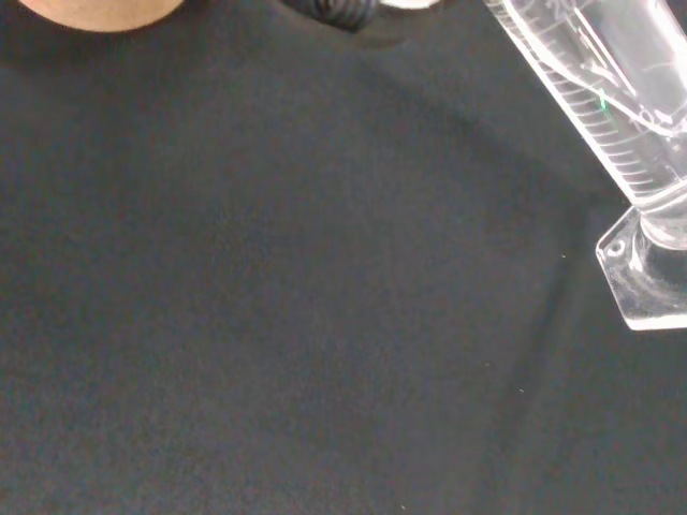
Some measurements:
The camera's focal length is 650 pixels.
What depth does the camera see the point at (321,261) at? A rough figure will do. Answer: 26 centimeters
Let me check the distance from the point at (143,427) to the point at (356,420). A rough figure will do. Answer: 8 centimeters
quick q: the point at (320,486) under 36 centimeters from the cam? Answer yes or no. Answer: yes
